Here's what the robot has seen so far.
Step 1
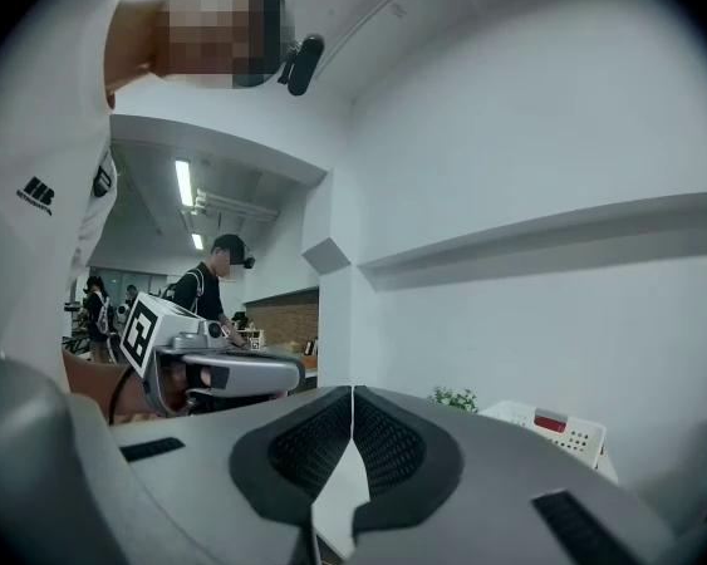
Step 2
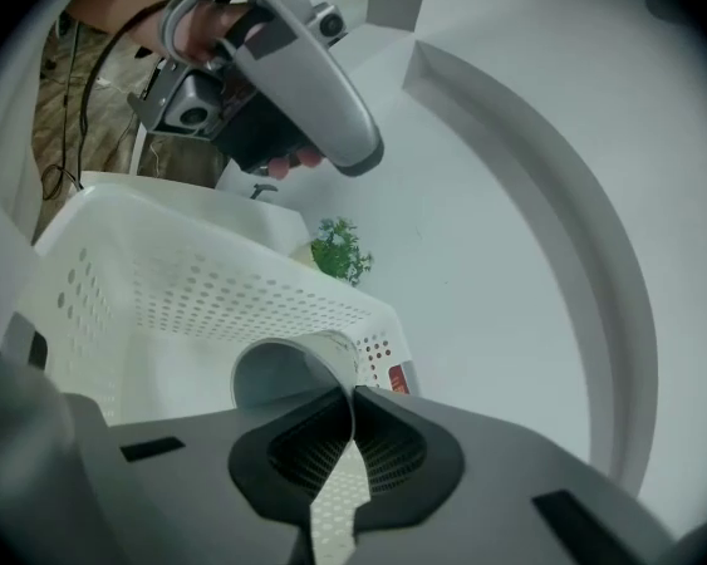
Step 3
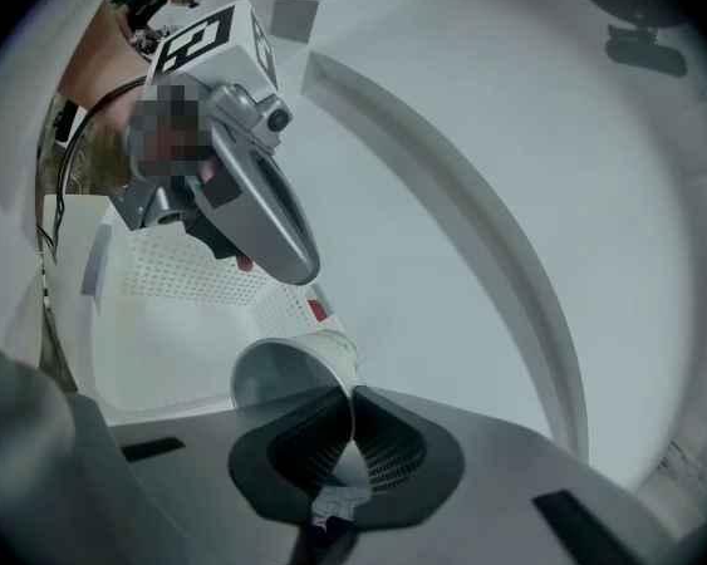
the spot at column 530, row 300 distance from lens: 22.3 in
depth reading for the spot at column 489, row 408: 24.9 in
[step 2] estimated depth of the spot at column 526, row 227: 16.0 in
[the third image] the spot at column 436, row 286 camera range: 25.6 in
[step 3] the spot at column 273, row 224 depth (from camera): 3.3 in
